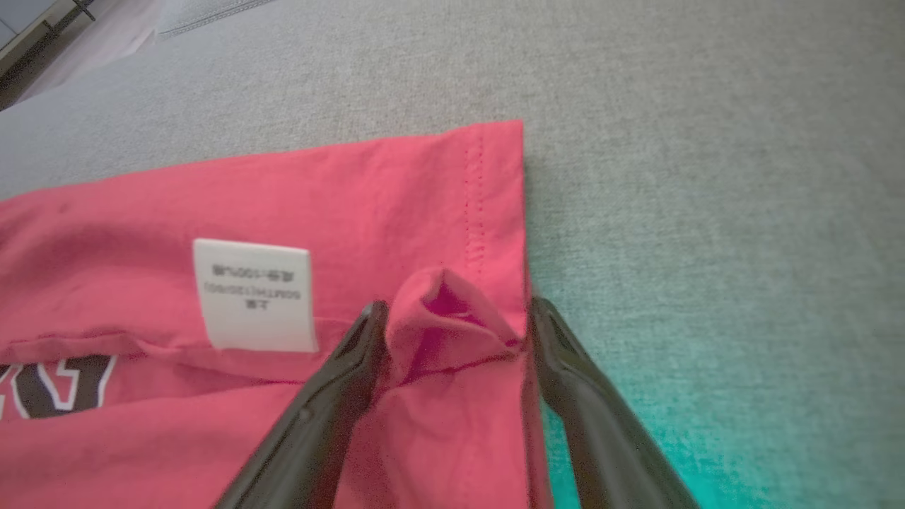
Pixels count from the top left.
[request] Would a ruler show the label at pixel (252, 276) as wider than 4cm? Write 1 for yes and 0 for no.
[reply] 0
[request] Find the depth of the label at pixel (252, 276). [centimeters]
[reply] Looks like 8.1cm.
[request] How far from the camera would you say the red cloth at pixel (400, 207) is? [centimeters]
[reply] The depth is 10.6cm.
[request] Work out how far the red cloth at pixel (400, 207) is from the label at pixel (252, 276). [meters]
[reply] Close to 0.045m.
